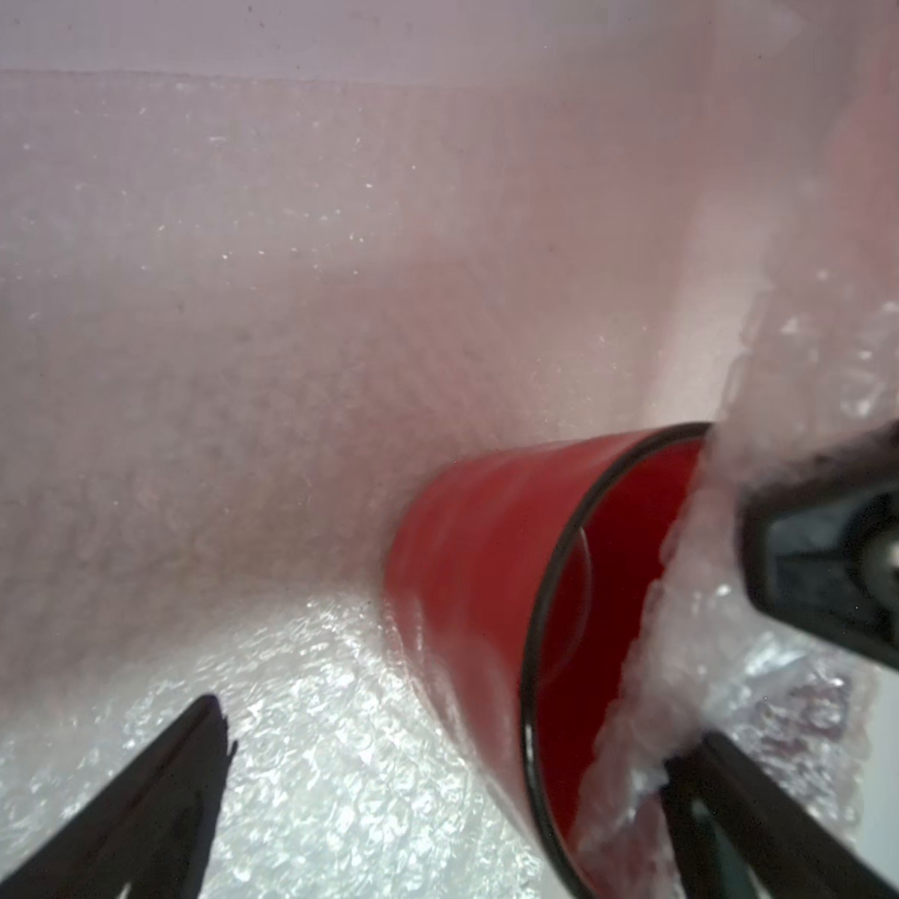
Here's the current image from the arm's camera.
How far does the bubble wrap @ 150,312 sit to either side of the jaws?
Answer:
Left 7.4cm
Tell me whether the hand should shift up or down, as the wrist camera sees it, to point at the bubble wrap @ 150,312.
Answer:
Up
After a 10cm push forward along its pointing axis, is the end effector still shy of the bubble wrap @ 150,312?
Answer:
Nope
